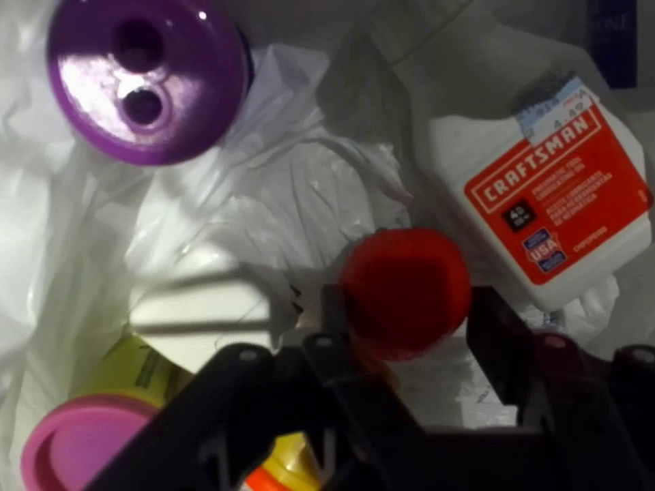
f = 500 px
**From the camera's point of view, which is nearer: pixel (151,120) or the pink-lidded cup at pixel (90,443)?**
pixel (151,120)

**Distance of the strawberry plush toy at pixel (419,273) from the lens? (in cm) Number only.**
15.8

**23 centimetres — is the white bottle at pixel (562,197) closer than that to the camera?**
yes

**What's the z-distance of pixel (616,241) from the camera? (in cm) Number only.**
16.2

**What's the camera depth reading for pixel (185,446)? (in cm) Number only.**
8.9

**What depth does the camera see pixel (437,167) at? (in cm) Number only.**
15.5

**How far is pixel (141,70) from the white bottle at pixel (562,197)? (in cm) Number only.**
12.5

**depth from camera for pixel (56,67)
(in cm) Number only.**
11.2

